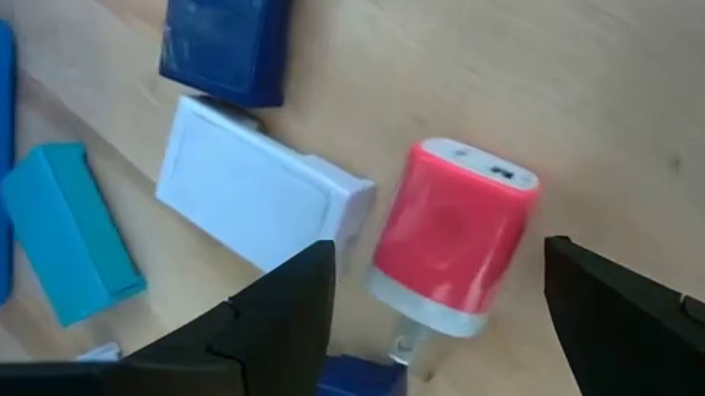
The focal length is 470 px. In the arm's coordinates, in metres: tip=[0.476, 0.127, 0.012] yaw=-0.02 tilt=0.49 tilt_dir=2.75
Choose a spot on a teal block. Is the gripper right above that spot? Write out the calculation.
Teal block: at (68, 237)
Going straight down, the gripper lands at: (451, 267)
Offset right in the picture ≈ -0.146 m
Offset up in the picture ≈ -0.011 m (as if seen from straight overhead; perspective puts the point's pixel above the landing spot)
Picture right, in the arm's axes = (cos(yaw), sin(yaw)) = (cos(-0.02), sin(-0.02)) = (1.000, -0.020)
Picture up, in the arm's axes = (-sin(yaw), cos(yaw)) = (0.020, 1.000)
Move = offset right × picture right + offset up × picture up = -0.146 × (1.000, -0.020) + (-0.011) × (0.020, 1.000) = (-0.146, -0.008) m
New position = tip + move = (0.476, 0.127) + (-0.146, -0.008) = (0.330, 0.119) m
Length of the move = √((-0.146)² + (-0.008)²) = 0.146 m
Lined up (within 0.02 m)? 0.146 ≥ 0.02, so no
